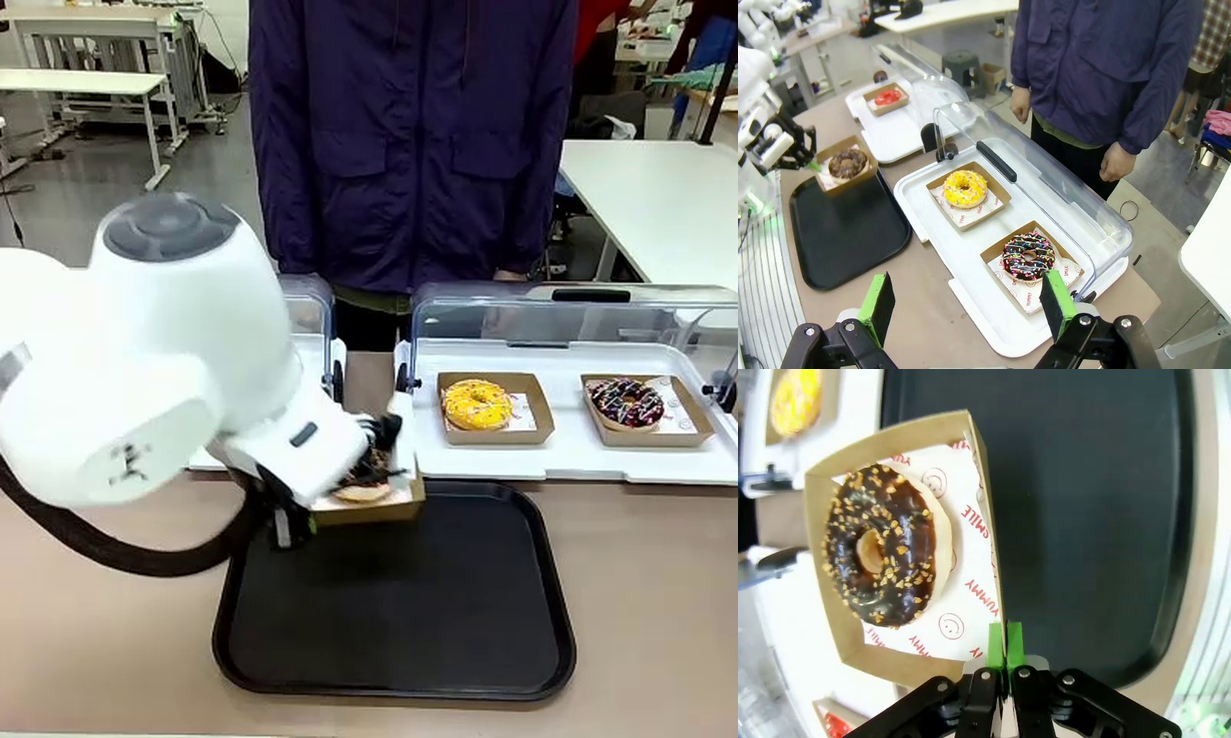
Quick one: depth of the black tray at (x=846, y=231)? [millimeters] Answer in JSON. -> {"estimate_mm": 559}
How far does the camera sit from the red donut at (x=888, y=95)? [millimeters] Answer in JSON. -> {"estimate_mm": 872}
depth of the point at (x=899, y=346)
[millimeters] Answer in JSON. -> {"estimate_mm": 401}
Camera-to-point at (x=1208, y=168) range? [millimeters] Answer in JSON. -> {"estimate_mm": 1818}
So how far away from us is the point at (x=960, y=193) in this picture? [millimeters] Answer in JSON. -> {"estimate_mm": 574}
The point at (x=987, y=133) from the red donut at (x=888, y=95), distance? [millimeters] Answer in JSON. -> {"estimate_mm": 522}
Say whether the point at (x=1070, y=59) is located less than 360 mm from the camera that shot this. Answer in JSON. -> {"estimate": false}
